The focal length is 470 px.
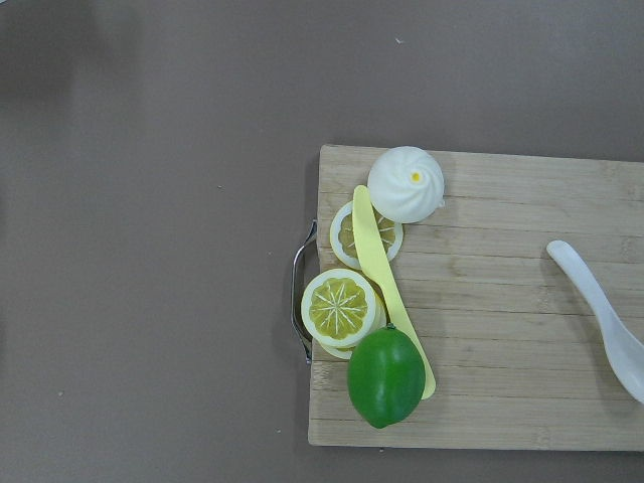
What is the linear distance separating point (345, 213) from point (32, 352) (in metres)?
0.279

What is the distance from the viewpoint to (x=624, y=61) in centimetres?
42.7

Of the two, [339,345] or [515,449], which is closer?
[339,345]

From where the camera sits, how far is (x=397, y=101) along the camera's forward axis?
0.413 m

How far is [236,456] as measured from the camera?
381 millimetres

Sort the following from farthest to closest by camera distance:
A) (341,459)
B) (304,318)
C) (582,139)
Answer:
(582,139) > (341,459) > (304,318)

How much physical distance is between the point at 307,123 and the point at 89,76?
19.2 centimetres

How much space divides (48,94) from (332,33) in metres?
0.250

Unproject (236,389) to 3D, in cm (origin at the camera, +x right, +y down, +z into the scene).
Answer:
(-7.0, 12.0, 38.5)

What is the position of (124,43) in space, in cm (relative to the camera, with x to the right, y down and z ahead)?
(-17.2, -17.4, 40.6)

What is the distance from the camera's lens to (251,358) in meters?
0.388

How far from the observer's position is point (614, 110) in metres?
0.422

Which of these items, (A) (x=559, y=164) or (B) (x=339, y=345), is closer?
(B) (x=339, y=345)

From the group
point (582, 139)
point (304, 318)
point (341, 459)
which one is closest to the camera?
point (304, 318)

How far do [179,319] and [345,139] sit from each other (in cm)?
20.8

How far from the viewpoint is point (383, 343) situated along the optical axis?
338 mm

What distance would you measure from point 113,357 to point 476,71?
0.397 m

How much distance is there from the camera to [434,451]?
388 millimetres

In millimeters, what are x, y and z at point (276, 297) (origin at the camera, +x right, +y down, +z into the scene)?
(-39, 45, 393)

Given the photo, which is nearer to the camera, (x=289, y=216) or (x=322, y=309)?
(x=322, y=309)

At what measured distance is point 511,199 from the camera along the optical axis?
399 mm

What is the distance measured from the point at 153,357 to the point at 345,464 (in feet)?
0.592

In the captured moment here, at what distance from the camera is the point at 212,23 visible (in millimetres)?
411
